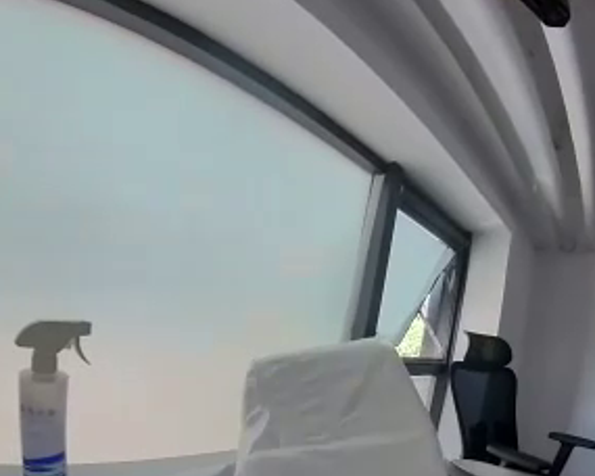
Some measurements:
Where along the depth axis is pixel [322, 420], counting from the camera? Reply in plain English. Pixel [322, 420] lies at roughly 0.3 ft from the camera.
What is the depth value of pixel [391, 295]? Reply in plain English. From the viewpoint of this photo, pixel [391, 295] is 5.1 ft away.
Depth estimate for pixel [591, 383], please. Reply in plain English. Measured from the camera, pixel [591, 383] is 5.0 ft away.
